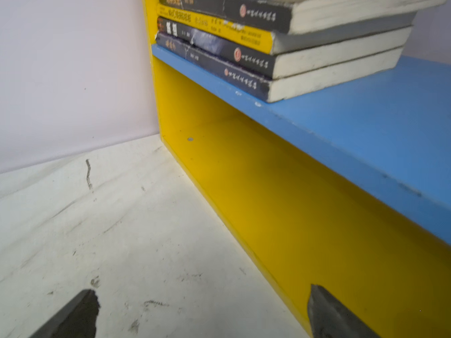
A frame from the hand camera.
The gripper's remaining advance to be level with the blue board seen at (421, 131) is 5.3 centimeters.
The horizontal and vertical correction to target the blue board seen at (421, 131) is 12.0 centimeters to the right and 5.0 centimeters up.
